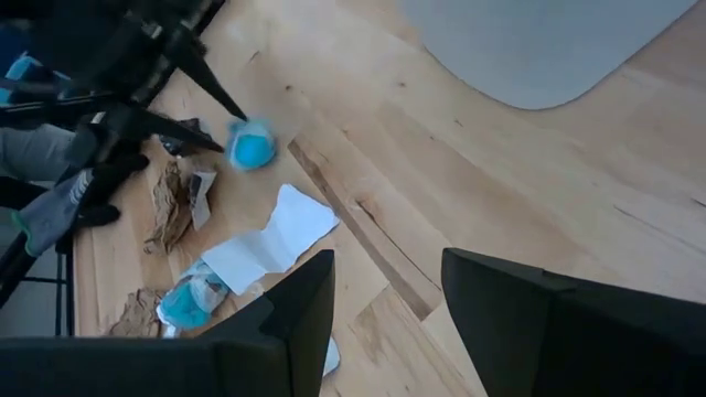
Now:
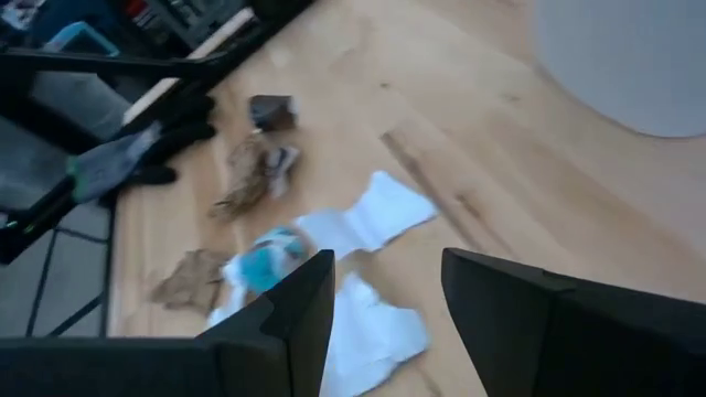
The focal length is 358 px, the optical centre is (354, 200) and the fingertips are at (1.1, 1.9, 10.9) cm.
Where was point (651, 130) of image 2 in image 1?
[522, 104]
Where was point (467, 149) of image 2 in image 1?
[363, 148]
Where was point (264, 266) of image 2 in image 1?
[186, 303]
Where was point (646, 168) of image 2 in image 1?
[521, 146]
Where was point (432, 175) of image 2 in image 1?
[333, 181]
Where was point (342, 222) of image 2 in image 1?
[257, 243]
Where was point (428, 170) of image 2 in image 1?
[329, 176]
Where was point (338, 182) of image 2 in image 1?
[254, 201]
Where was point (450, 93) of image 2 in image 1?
[346, 87]
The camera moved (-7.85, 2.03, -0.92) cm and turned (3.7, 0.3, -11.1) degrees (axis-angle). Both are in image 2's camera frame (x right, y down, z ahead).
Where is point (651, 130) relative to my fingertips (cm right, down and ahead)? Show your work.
Same point in image 1: (522, 104)
Lens distortion: small
Corrected for the turn = (522, 104) rotated by (-3.7, -0.3, 11.1) degrees = (531, 162)
Shift in x = 531 - 651 = -120 px
Pixels from centre = 531 - 354 = 177 px
Depth = (focal length * move right - pixels from centre * move ahead) / shift = (358 * (-7.85) - 177 * (-0.92)) / (-120) = (-2810.3 - (-162.84)) / (-120) = -2647.46 / (-120) = 22.1 cm
Right of the camera: about 18.6 cm
Down from the camera: about -4.4 cm
From the fingertips = (right, down, depth) - fingertips = (18.6, -4.4, 22.1) - (1.1, 1.9, 10.9) = (17.5, -6.3, 11.2) cm
Between the fingers? no
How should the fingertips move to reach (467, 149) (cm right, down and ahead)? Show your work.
Same point in image 1: (363, 148)
Lens distortion: small
Corrected for the turn = (363, 148) rotated by (-3.7, -0.3, 11.1) degrees = (369, 174)
Shift in x = 369 - 467 = -98 px
Pixels from centre = 369 - 354 = 15 px
Depth = (focal length * move right - pixels from centre * move ahead) / shift = (358 * (-7.85) - 15 * (-0.92)) / (-98) = (-2810.3 - (-13.8)) / (-98) = -2796.5 / (-98) = 28.5 cm
Right of the camera = (x - centre x) * depth / focal length = (467 - 354) * 28.5 / 358 = 9.0 cm
Down from the camera = (y - centre y) * depth / focal length = (149 - 200) * 28.5 / 358 = -4.1 cm
From the fingertips = (right, down, depth) - fingertips = (9.0, -4.1, 28.5) - (1.1, 1.9, 10.9) = (7.9, -6.0, 17.6) cm
Between the fingers? no
